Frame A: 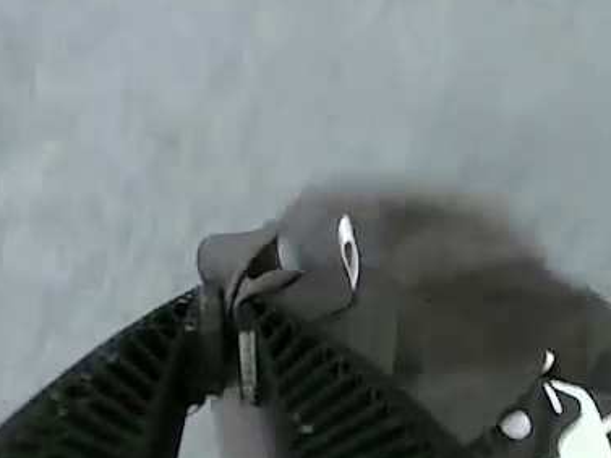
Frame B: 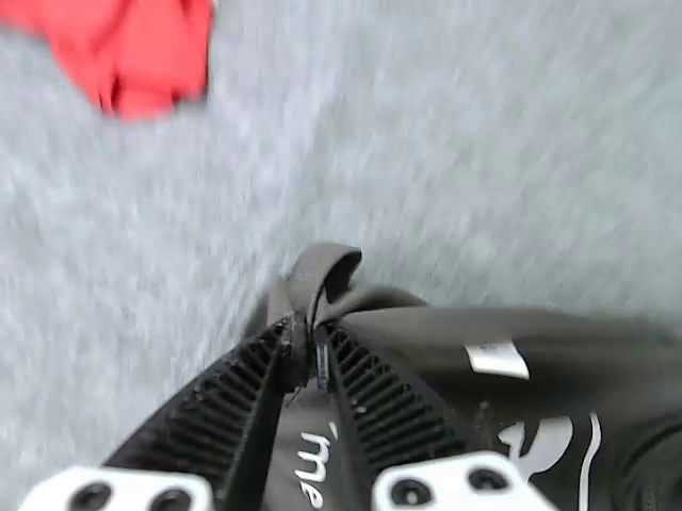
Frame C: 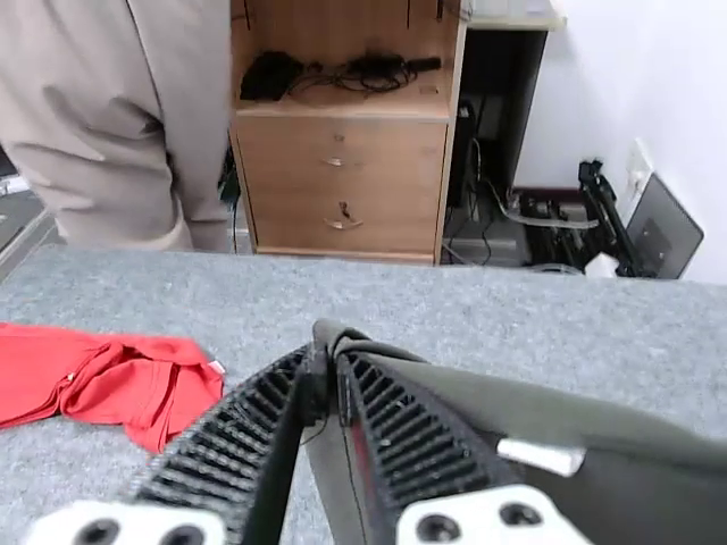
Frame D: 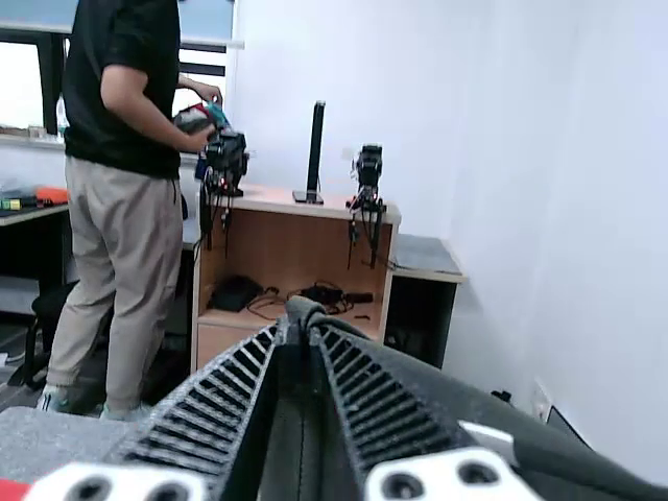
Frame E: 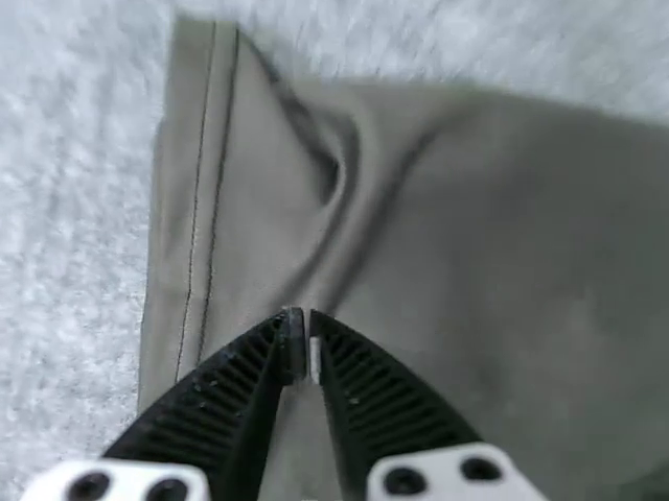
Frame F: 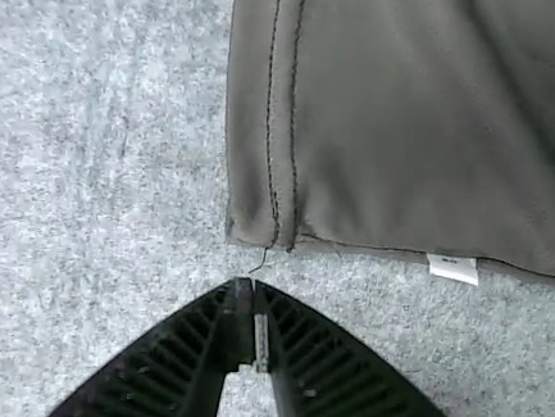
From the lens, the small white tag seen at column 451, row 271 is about 19.3 cm away.
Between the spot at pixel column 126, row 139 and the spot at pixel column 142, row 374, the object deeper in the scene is the spot at pixel column 126, row 139.
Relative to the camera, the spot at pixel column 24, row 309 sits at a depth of 19.7 cm.
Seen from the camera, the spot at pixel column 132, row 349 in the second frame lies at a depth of 27.0 cm.
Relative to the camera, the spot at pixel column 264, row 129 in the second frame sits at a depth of 30.3 cm.
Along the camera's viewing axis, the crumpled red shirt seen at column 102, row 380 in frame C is 51.2 cm out.
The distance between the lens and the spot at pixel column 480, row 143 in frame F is 17.9 cm.
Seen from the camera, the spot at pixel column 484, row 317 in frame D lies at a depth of 156.4 cm.
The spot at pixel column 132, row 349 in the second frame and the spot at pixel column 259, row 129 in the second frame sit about 15.0 cm from each other.
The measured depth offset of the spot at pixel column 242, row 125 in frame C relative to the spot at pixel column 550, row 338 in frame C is 63.2 cm.
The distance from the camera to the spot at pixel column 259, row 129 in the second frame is 30.3 cm.
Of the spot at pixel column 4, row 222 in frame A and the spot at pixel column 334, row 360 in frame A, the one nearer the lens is the spot at pixel column 334, row 360 in frame A.
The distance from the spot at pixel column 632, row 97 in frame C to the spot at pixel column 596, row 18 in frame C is 20.6 cm.
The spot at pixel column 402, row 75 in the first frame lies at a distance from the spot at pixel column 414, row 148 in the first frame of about 4.0 cm.
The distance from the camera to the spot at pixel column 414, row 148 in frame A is 37.7 cm.
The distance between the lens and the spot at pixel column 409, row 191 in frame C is 125.8 cm.
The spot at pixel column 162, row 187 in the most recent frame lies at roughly 18.3 cm from the camera.
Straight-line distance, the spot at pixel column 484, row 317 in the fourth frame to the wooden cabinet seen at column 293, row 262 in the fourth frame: 65.9 cm.
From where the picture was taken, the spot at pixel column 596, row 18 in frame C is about 119.1 cm away.
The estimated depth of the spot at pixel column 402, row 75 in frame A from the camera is 38.5 cm.
